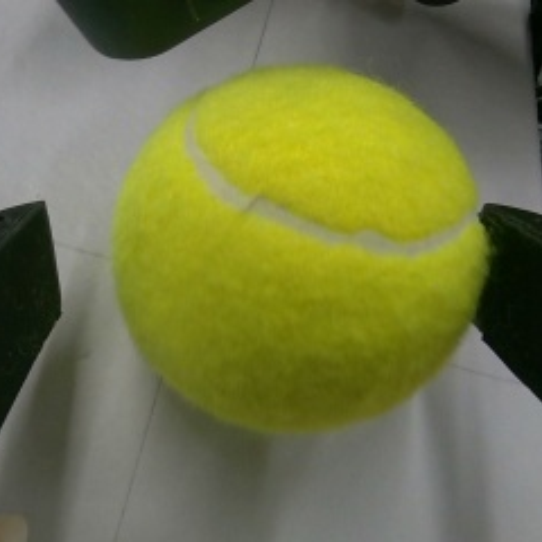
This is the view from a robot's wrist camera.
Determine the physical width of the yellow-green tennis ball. Approx. 0.056 m.
